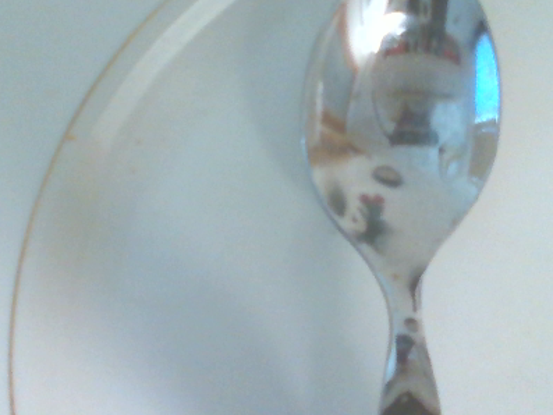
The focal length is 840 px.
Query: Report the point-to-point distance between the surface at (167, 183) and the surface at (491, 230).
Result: about 6.0 centimeters
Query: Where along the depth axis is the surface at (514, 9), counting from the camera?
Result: about 15.5 centimeters
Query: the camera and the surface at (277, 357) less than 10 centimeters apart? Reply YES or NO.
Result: NO
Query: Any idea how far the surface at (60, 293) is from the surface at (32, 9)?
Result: about 5.2 centimeters
